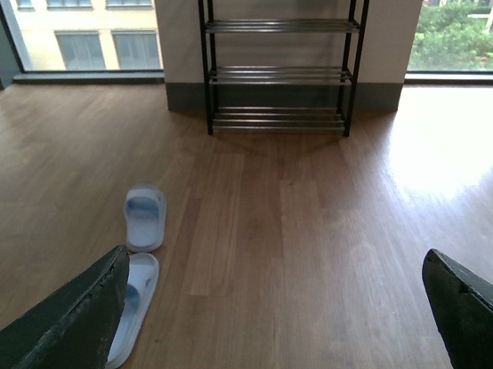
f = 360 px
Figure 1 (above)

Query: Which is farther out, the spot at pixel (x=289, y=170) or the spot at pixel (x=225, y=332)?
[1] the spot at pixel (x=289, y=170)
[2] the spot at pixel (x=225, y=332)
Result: [1] the spot at pixel (x=289, y=170)
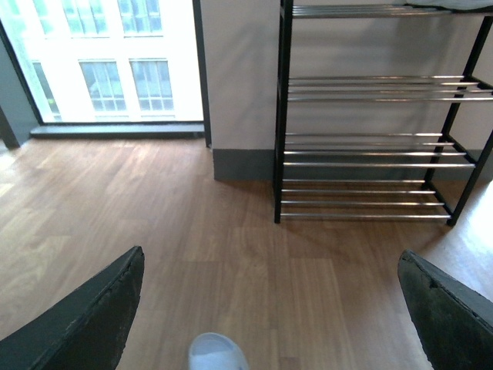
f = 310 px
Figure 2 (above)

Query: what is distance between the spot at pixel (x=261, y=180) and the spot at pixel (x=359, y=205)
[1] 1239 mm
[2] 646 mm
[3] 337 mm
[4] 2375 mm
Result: [3] 337 mm
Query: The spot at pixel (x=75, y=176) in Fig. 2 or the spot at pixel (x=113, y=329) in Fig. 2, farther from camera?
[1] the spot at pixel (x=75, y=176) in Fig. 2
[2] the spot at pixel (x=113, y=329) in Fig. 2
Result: [1] the spot at pixel (x=75, y=176) in Fig. 2
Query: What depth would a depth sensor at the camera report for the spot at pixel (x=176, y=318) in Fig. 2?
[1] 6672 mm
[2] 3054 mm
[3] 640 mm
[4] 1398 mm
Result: [3] 640 mm
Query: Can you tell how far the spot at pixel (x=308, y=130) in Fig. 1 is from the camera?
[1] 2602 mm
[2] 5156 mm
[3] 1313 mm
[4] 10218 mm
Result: [3] 1313 mm
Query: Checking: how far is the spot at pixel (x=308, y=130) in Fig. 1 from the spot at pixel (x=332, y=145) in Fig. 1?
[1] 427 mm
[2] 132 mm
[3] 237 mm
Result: [2] 132 mm
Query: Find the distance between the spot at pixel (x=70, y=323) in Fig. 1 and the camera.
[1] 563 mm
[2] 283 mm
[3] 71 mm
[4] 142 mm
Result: [3] 71 mm
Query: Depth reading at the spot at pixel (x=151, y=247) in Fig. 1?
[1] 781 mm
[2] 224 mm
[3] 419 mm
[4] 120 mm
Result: [1] 781 mm
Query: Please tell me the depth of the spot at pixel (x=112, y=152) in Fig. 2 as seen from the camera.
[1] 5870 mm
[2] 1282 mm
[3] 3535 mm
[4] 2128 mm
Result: [2] 1282 mm
